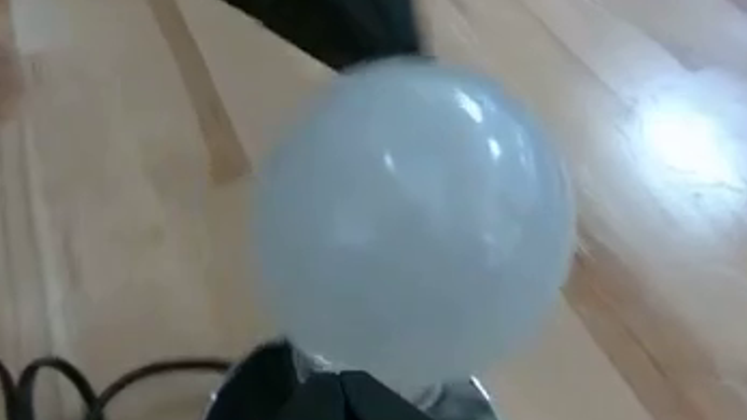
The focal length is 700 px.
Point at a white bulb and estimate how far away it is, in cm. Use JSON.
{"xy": [414, 203], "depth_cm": 11.7}
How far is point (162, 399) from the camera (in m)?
0.245
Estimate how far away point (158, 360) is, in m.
0.254
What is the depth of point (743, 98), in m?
0.338
